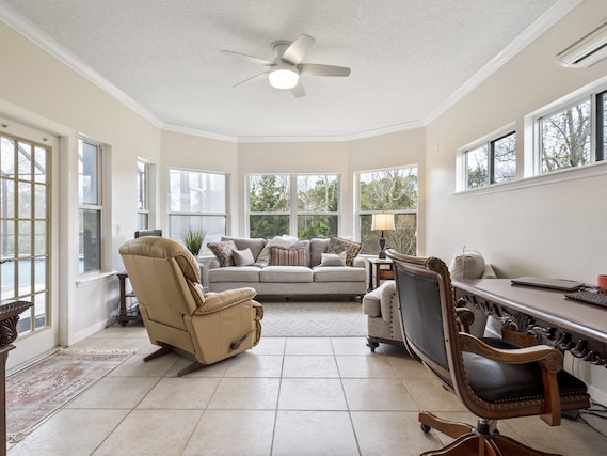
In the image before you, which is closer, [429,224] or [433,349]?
[433,349]

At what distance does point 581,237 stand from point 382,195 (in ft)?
11.2

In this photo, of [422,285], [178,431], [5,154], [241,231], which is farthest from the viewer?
[241,231]

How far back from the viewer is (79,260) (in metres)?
3.23

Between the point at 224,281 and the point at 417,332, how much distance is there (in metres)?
3.64

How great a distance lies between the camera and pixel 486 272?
2896 mm

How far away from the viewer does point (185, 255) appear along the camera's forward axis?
2243 millimetres

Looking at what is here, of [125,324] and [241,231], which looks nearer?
[125,324]

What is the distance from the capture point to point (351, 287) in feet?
15.5

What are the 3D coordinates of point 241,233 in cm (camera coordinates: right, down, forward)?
(-117, 10, 588)

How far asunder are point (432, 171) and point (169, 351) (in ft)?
13.8

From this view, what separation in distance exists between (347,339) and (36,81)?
3.65 meters

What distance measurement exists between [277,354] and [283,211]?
343 centimetres

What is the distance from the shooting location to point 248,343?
2737 millimetres

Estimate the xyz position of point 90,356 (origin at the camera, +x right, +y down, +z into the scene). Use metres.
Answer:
(-1.89, 1.13, 2.73)

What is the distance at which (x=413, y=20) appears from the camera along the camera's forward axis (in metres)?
2.52

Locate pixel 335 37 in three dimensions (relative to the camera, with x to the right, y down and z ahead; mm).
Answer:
(275, -1645, 2736)

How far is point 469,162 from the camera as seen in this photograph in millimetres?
3973

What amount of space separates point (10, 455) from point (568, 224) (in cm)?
365

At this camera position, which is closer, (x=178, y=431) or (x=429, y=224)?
(x=178, y=431)

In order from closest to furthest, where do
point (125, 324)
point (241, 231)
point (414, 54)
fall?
point (414, 54), point (125, 324), point (241, 231)

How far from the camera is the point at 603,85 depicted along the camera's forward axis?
218 centimetres

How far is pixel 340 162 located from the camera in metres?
5.82
